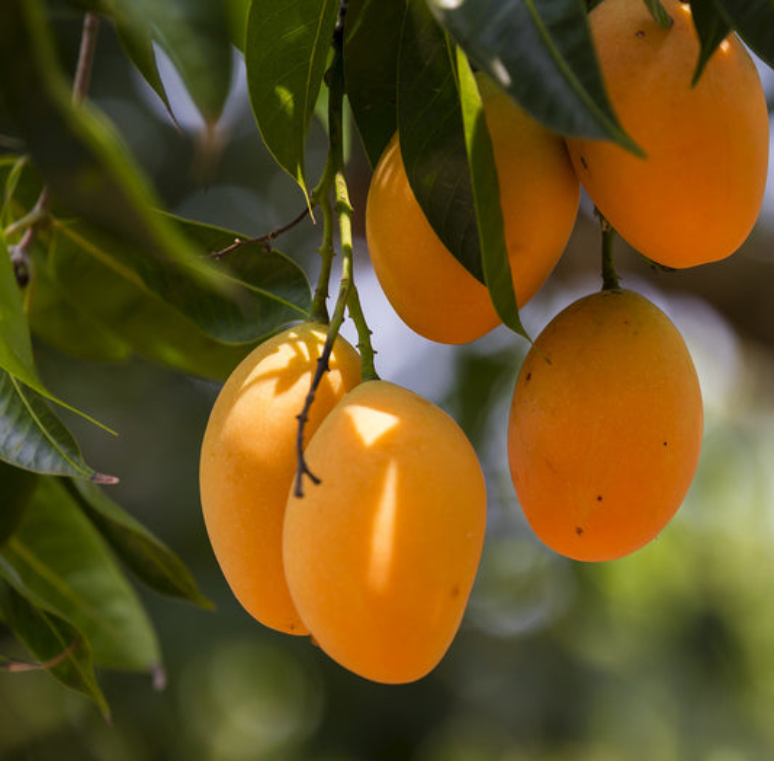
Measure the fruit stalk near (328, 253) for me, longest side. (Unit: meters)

Roughly 0.115 meters

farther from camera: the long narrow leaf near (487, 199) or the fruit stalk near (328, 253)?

The fruit stalk

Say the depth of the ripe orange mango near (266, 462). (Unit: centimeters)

Roughly 30.6 centimeters

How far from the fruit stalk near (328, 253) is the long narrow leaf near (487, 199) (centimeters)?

Roughly 6.7 centimeters

